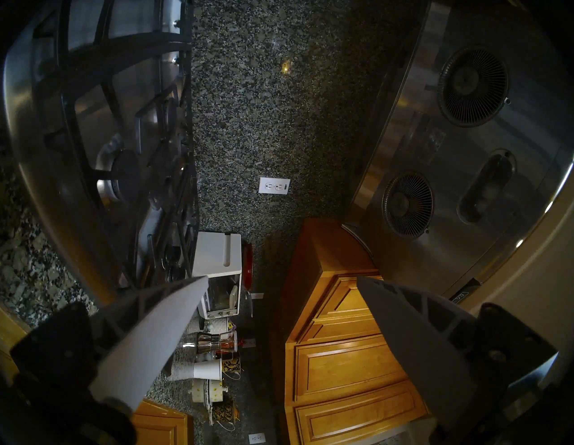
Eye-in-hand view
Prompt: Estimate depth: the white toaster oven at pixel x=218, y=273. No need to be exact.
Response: 76 centimeters

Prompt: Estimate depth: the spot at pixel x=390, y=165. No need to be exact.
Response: 72 centimeters

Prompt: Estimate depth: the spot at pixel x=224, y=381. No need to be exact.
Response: 141 centimeters

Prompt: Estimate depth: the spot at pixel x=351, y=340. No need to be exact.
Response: 130 centimeters

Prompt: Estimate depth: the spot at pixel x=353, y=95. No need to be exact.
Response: 63 centimeters

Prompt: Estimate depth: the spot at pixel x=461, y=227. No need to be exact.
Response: 49 centimeters

